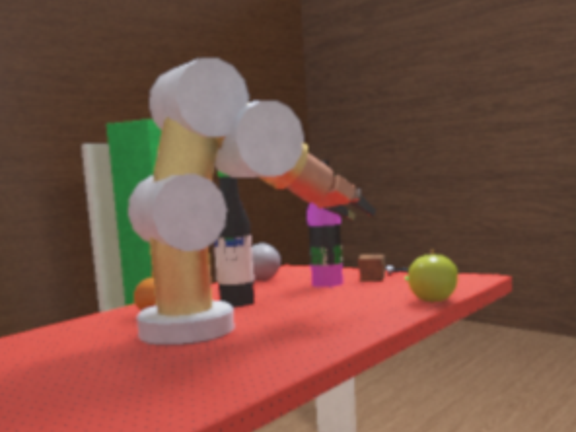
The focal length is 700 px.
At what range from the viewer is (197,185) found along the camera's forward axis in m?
0.929

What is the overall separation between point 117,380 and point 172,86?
1.250ft

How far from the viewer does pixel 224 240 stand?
1.142 meters

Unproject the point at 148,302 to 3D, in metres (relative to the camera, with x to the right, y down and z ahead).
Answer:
(-0.216, 0.135, 1.097)

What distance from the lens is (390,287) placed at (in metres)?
1.246

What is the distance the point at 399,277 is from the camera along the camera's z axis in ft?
4.403

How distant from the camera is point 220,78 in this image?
0.940 meters

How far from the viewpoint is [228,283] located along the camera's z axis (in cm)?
114.7

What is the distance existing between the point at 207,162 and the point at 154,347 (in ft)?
0.837

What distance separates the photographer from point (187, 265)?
3.095 ft

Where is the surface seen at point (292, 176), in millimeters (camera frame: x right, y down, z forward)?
(7, -56, 1003)

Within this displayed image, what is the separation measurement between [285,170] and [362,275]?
411 mm

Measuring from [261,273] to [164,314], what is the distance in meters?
0.427

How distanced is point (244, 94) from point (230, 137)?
6.1cm

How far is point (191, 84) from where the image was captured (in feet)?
3.023

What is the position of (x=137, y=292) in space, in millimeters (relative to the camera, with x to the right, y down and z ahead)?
(-236, 121, 1108)

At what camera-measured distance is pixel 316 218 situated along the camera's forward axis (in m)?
1.279
